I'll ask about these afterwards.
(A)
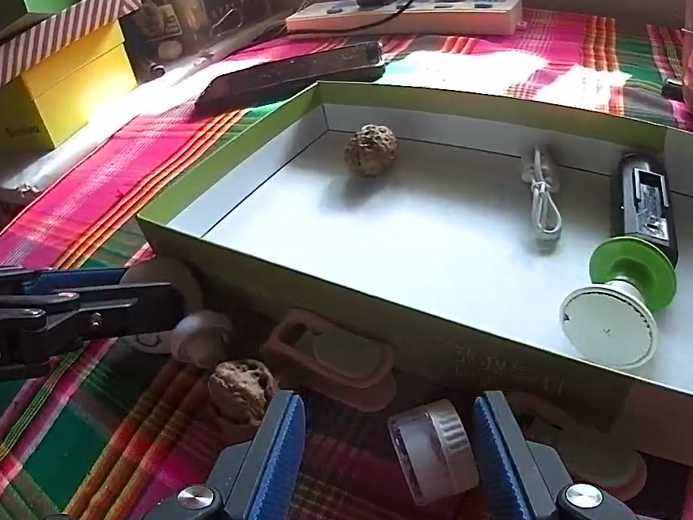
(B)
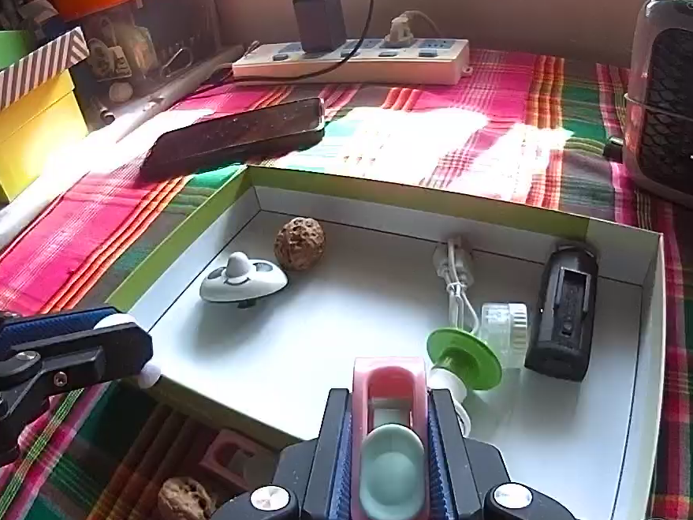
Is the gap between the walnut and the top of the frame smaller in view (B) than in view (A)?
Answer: no
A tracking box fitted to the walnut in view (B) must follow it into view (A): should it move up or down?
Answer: up
